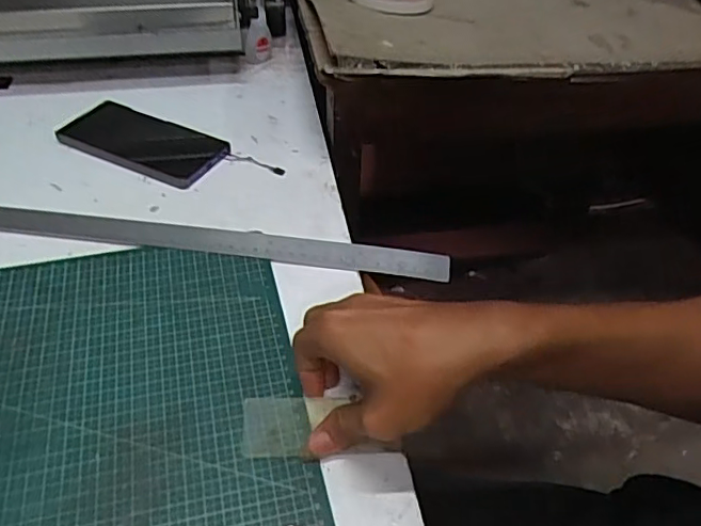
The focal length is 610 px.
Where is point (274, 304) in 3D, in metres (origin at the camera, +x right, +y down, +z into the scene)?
(-0.058, 0.032, 0.463)

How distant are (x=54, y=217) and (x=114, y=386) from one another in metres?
0.215

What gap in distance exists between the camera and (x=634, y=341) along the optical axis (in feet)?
1.086

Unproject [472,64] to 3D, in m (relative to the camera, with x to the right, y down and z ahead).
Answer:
(0.112, -0.183, 0.560)

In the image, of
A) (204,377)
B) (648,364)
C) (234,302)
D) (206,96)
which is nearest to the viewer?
(648,364)

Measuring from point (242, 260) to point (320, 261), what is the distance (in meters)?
0.064

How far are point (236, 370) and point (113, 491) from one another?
0.347 ft

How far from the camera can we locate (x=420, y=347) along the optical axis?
1.049 feet

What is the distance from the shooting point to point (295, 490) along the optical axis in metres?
0.353

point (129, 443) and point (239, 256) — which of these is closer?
point (129, 443)

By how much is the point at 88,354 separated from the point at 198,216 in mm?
165

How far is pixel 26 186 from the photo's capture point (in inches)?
22.70

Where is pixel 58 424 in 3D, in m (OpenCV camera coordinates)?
(-0.186, 0.103, 0.382)

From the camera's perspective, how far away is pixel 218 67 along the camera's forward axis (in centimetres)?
76.3

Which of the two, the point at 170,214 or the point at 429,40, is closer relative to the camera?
the point at 170,214

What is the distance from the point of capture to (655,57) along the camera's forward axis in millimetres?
603

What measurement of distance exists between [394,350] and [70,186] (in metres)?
0.405

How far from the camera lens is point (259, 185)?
0.579m

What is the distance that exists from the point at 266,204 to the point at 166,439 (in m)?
0.244

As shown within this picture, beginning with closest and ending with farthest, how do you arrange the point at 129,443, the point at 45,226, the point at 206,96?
the point at 129,443
the point at 45,226
the point at 206,96

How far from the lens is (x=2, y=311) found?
0.452 meters

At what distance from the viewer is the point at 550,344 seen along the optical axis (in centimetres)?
31.9
